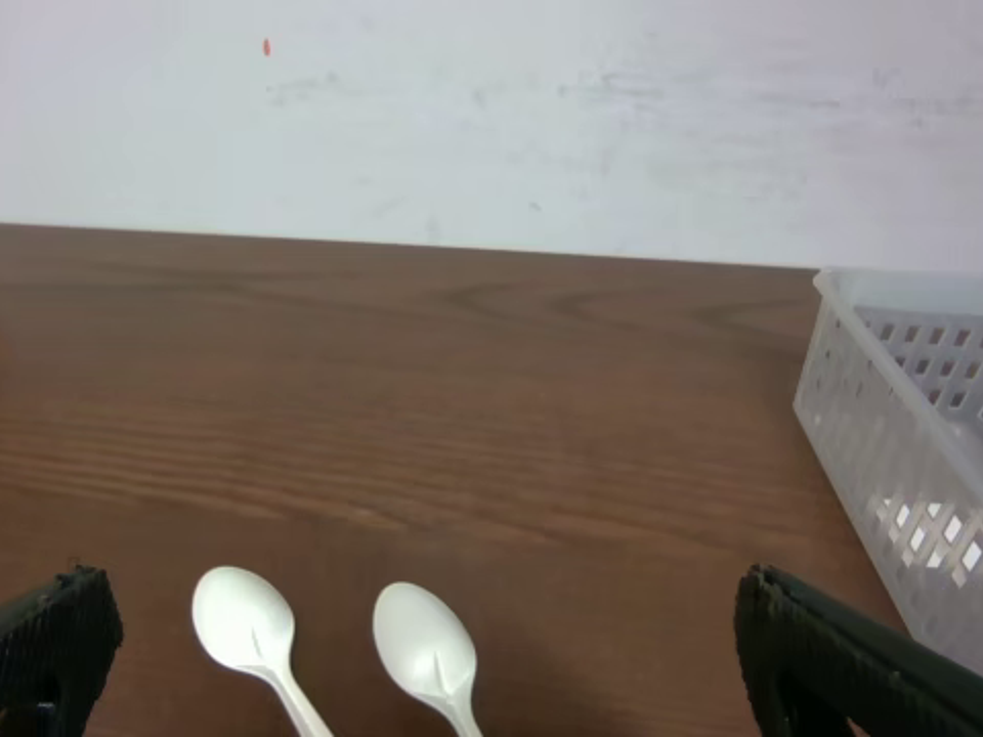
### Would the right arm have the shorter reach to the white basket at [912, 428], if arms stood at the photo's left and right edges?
yes

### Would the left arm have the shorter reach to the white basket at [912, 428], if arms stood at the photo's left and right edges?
no

